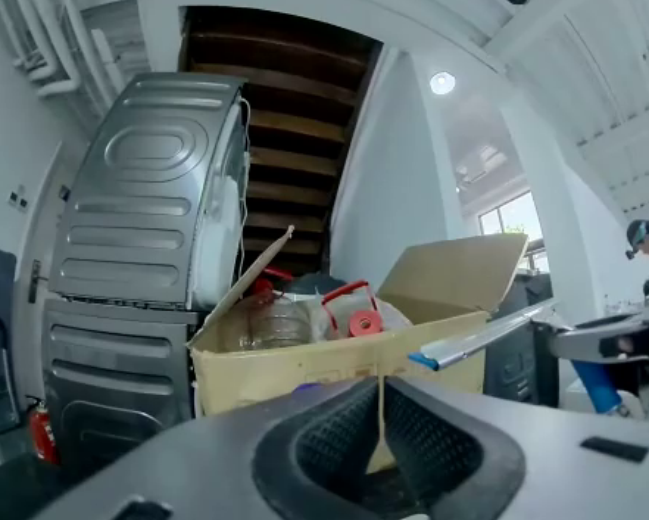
How much deeper does the point at (x=270, y=187) sit in the image than the point at (x=436, y=277)? Give it in m. Number only.
Answer:
1.214
how far is the point at (x=187, y=242) from the point at (x=374, y=171) in real life
Give it in m. Number only.
Answer:
1.215
Which has the larger depth value, the point at (x=374, y=171) or the point at (x=442, y=293)?
Answer:
point at (x=374, y=171)
